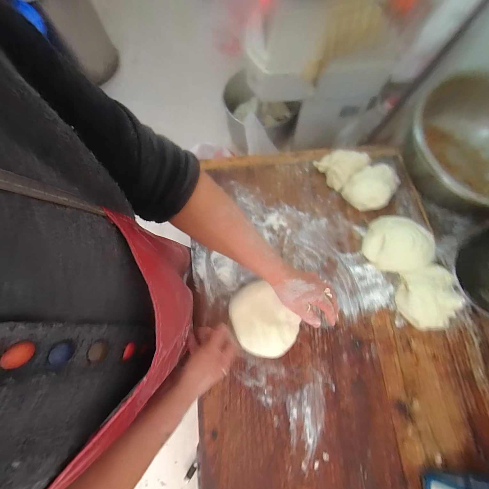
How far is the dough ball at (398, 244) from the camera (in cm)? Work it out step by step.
Edges: (361, 244), (435, 244)
Real size ≈ 16.6 cm
Size in the image = 435 - 361 = 74 px
Focal length ≈ 220 px
Distance from the camera = focal length · real size / size in the image = 220 · 16.6 / 74 = 49.4 cm
